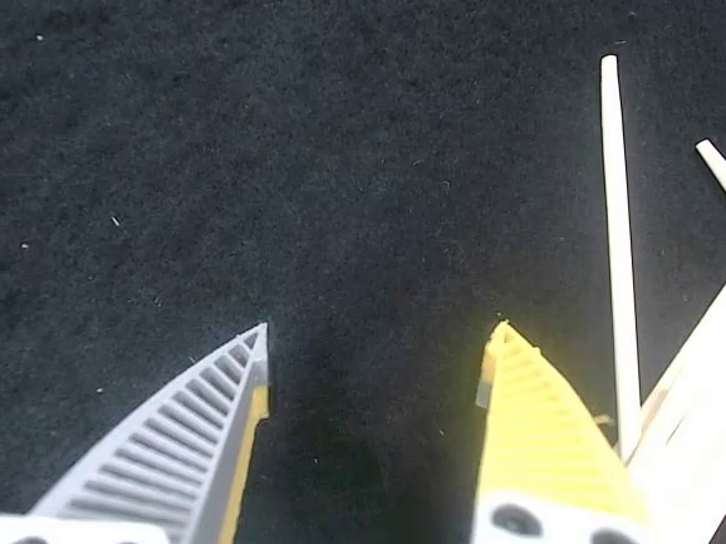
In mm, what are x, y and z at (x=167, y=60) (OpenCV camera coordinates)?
(-55, -60, 158)

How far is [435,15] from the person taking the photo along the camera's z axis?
0.181 metres

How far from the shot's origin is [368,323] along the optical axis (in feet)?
0.517

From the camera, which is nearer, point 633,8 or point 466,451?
point 466,451

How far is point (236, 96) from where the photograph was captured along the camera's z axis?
161mm

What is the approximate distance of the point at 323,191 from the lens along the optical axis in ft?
0.530

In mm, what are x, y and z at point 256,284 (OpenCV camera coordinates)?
(-29, 3, 152)

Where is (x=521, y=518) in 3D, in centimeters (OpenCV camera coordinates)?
(2.2, 3.4, 8.0)

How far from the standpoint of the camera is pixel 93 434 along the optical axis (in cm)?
13.7

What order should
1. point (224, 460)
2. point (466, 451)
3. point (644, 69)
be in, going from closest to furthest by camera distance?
point (224, 460), point (466, 451), point (644, 69)

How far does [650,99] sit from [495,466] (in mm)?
153

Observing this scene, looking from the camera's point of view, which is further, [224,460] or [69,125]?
[69,125]

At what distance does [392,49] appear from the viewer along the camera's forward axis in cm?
17.5

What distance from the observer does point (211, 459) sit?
8.5 cm

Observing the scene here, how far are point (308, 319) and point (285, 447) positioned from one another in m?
0.033

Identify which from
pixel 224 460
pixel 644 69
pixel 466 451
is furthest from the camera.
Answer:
pixel 644 69

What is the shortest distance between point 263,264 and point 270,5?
7.9 cm

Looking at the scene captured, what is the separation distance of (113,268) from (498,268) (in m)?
0.107

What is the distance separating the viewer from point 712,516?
6.64 inches

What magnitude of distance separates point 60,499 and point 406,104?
0.138m

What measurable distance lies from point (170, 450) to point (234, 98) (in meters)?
0.108

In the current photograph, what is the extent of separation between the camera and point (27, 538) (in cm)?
6.4

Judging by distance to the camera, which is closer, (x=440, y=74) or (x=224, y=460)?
(x=224, y=460)
